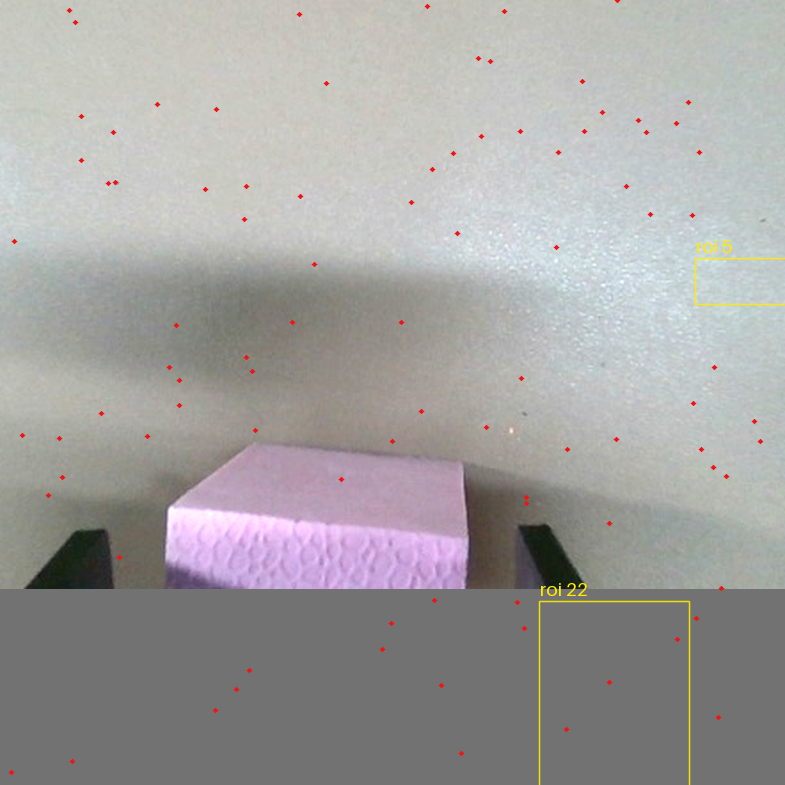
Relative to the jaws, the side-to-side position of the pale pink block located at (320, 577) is 0.1 inches to the right.
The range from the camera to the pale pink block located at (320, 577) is 5.3 inches.
